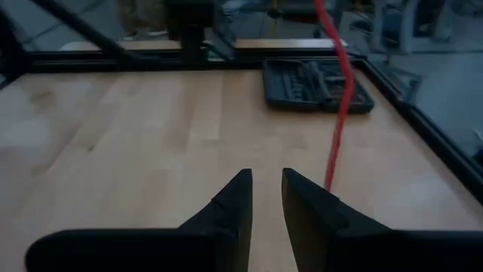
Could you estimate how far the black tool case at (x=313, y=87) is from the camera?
437 mm
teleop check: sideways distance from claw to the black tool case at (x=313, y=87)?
114 mm right
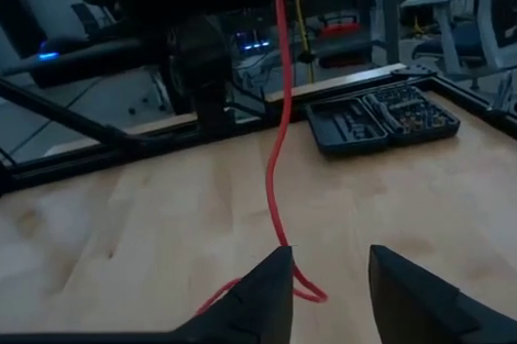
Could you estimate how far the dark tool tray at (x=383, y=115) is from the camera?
489 mm
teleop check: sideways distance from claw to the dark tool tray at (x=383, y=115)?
107 mm right
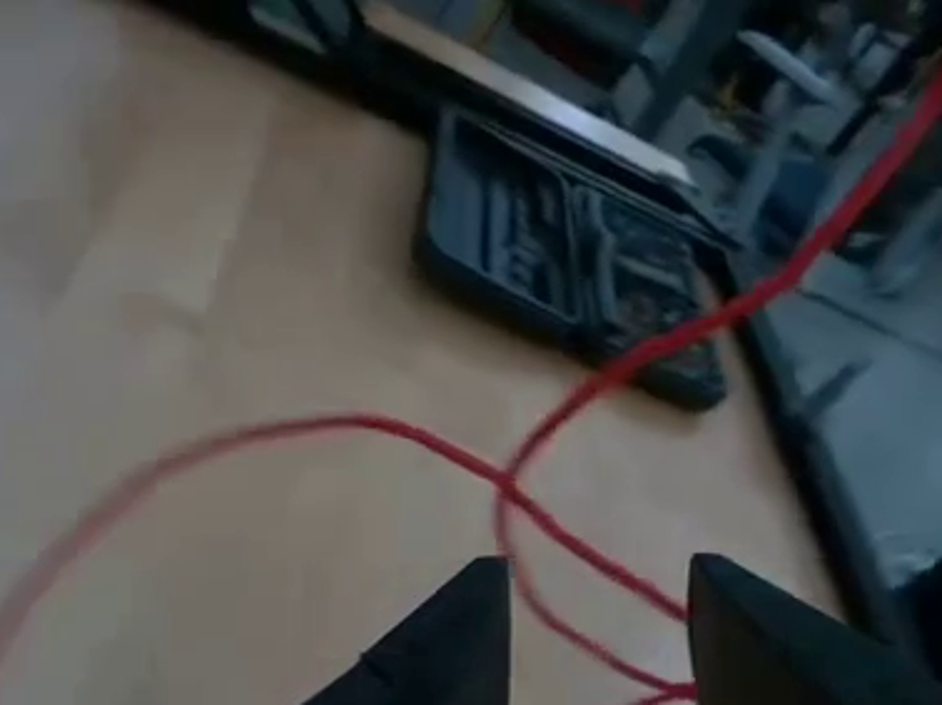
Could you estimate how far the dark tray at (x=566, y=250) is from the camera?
444 mm
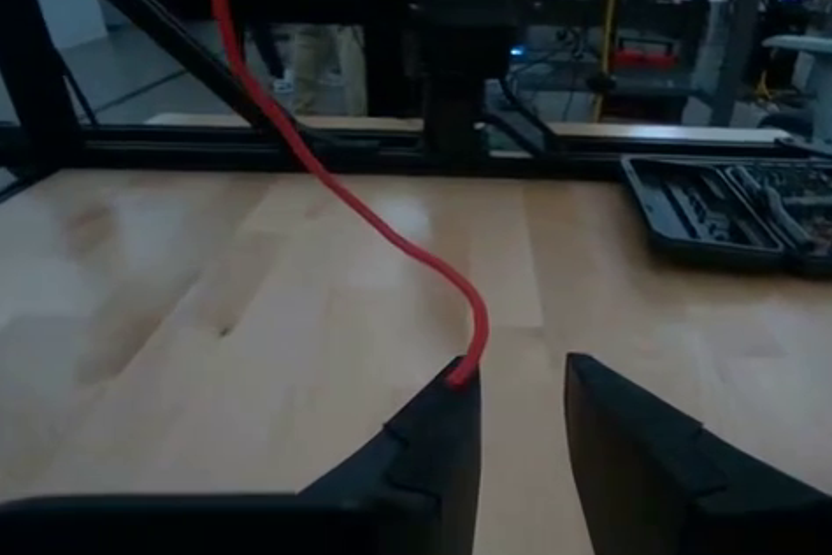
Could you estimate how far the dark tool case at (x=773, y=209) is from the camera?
411 mm
